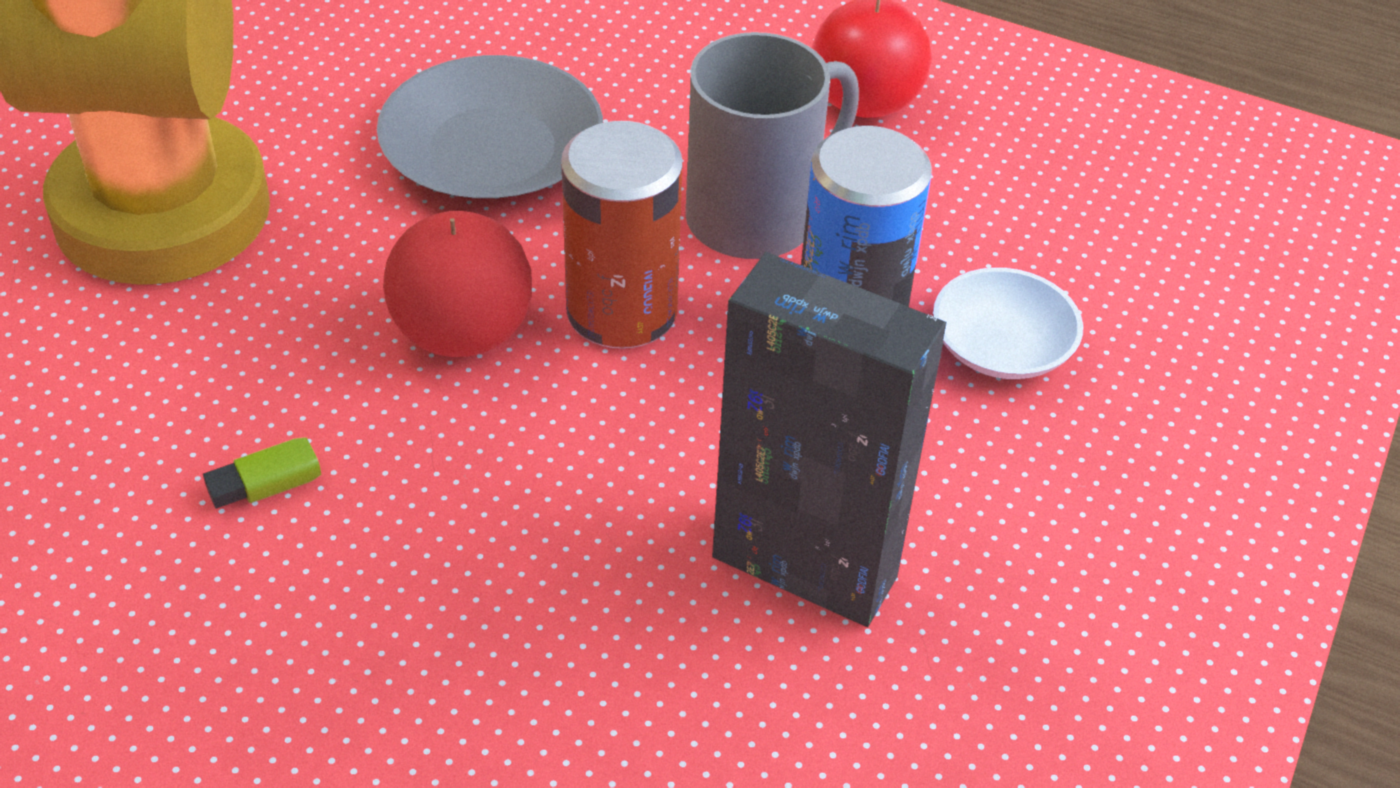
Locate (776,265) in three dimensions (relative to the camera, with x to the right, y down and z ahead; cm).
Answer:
(3.5, -5.9, 80.4)

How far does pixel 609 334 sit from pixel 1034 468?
0.253 metres

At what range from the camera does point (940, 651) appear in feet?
2.932

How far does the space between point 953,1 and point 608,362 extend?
163.1 cm

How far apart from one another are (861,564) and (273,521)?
0.314 m

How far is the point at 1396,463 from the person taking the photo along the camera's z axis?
1.942 m

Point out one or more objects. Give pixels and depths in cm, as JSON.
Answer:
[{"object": "plug", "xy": [263, 473], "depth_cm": 93.6}, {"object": "box", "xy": [821, 434], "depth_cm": 81.8}]

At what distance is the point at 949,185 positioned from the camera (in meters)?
1.138

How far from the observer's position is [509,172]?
1127 mm

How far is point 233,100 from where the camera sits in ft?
3.848

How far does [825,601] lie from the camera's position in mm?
904

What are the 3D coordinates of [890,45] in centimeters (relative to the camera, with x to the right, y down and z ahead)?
(12.2, -22.3, 112.9)

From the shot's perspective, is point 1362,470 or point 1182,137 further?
point 1182,137

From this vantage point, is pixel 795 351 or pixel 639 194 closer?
pixel 795 351

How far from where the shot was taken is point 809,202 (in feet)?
3.214

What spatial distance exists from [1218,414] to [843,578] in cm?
27.1

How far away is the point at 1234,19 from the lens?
2.498 metres
